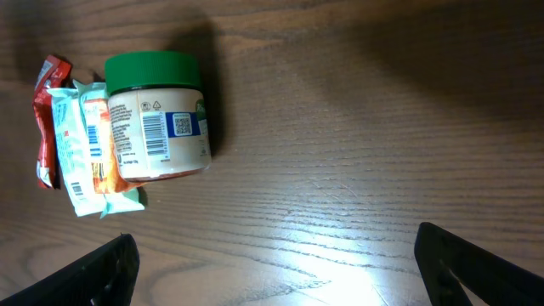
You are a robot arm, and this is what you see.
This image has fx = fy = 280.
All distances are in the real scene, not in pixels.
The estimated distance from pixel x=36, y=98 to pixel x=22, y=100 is 6.6cm.
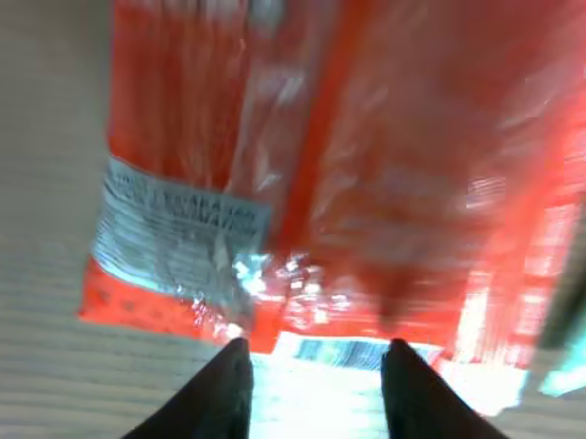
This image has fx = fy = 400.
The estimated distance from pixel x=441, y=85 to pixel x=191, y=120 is 6.1cm.
